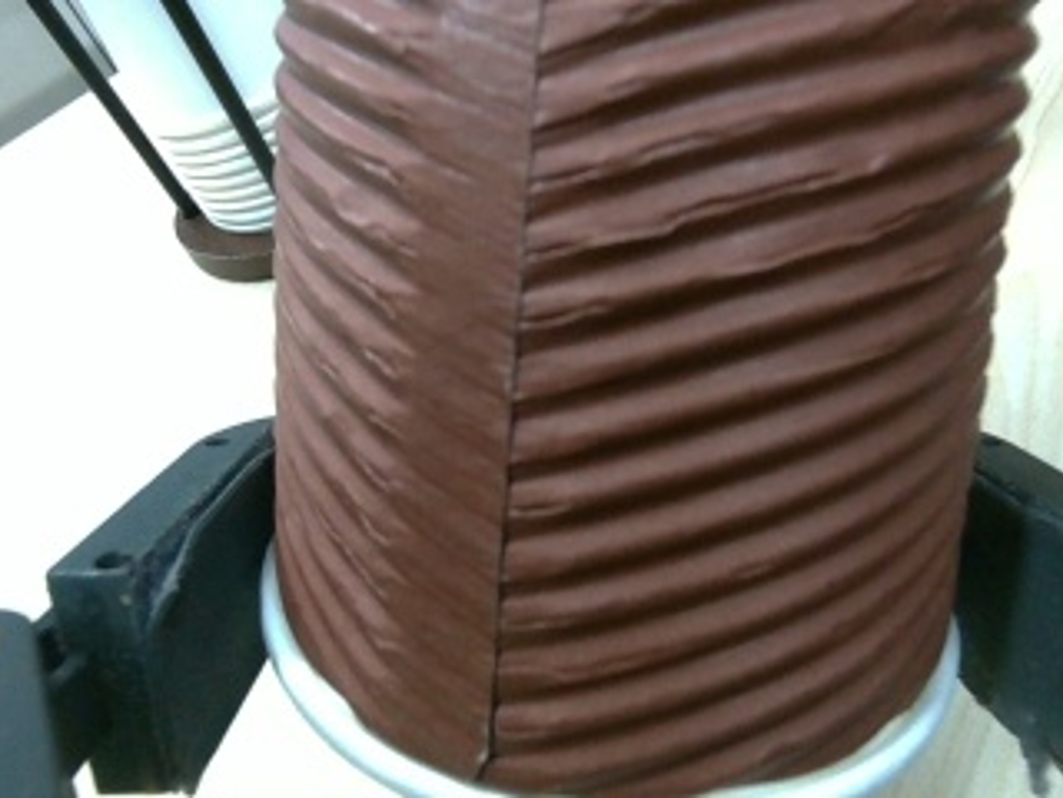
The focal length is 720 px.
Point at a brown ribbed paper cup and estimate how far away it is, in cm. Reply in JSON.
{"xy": [642, 207], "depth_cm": 4.6}
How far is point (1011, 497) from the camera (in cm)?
7.3
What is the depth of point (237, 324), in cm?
25.8
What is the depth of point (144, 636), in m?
0.063
